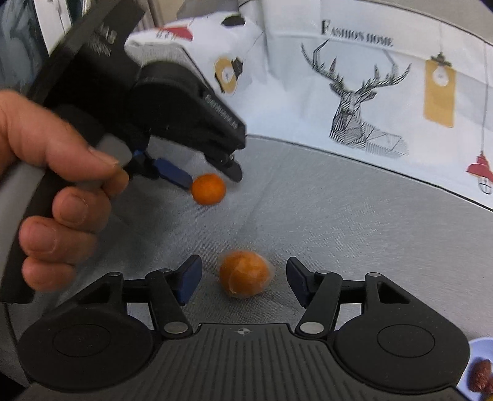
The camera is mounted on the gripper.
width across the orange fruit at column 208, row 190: 1.5 inches
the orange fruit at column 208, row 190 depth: 9.4 inches
